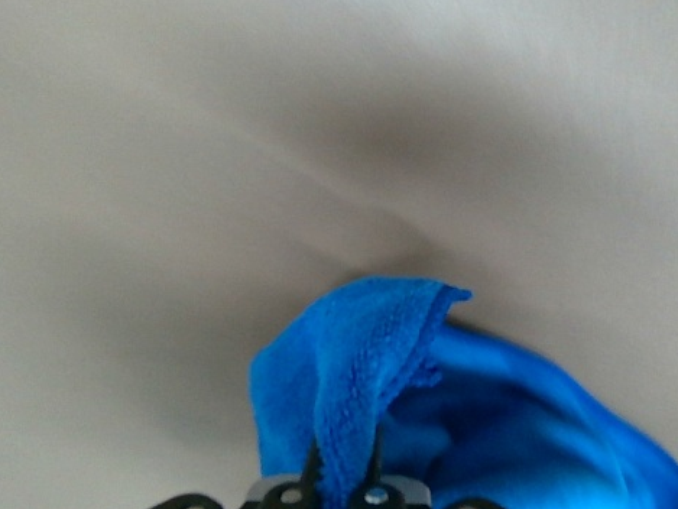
Is point (295, 181) less than 47 cm from the camera?
Answer:
Yes.
What is the depth value of point (607, 274)?
Answer:
The depth is 23.9 cm.
point (352, 337) further from lens than point (318, 483)
Answer:
Yes.
Depth of point (229, 125) from the viewer?
Answer:
Somewhere near 24.4 cm.
